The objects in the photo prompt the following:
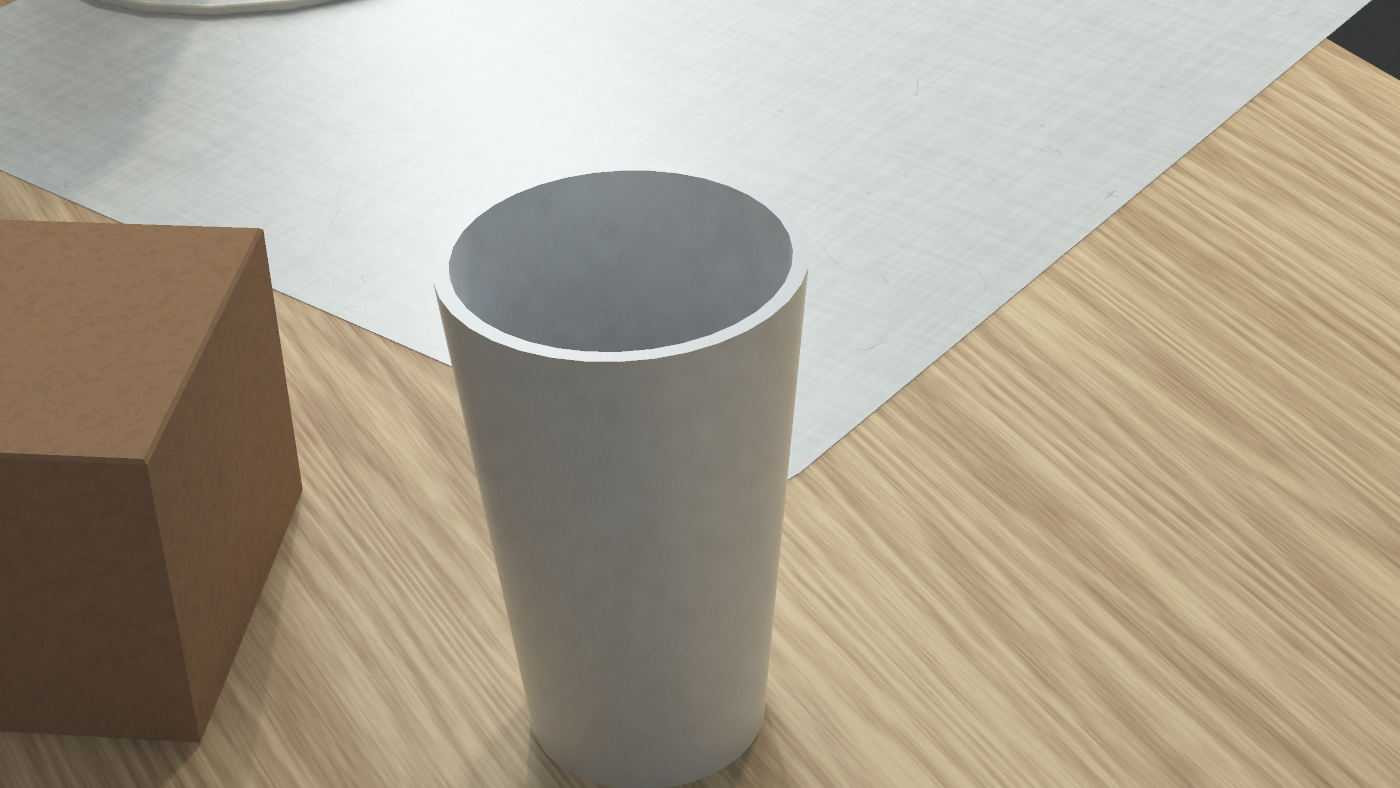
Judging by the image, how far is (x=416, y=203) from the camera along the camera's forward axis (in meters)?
0.70

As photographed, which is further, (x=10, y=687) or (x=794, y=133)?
(x=794, y=133)

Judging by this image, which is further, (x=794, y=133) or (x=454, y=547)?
(x=794, y=133)

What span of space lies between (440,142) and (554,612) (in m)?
0.27

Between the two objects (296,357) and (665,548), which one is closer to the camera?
(665,548)

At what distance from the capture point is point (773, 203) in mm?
480

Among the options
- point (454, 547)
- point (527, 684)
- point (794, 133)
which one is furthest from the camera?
point (794, 133)

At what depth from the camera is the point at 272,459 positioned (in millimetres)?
567

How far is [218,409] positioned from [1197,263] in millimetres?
266

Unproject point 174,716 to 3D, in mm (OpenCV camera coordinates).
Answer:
(-106, 65, 520)

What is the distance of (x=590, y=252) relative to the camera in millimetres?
500

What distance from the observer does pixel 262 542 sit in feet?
1.84

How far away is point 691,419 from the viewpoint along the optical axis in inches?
17.73

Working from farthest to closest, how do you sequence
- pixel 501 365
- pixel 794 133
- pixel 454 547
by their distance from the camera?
pixel 794 133 > pixel 454 547 > pixel 501 365

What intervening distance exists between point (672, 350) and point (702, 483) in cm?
3.1

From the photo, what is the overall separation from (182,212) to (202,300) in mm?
177

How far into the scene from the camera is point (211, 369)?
521 millimetres

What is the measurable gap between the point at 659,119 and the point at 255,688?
0.25 meters

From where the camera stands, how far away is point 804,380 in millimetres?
624

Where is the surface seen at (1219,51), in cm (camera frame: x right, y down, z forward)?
(15.2, -10.0, 75.6)

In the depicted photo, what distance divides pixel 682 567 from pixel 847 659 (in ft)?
0.26

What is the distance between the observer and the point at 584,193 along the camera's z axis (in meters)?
0.49

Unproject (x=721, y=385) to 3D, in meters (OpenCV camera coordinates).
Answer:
(0.004, -0.001, 0.449)
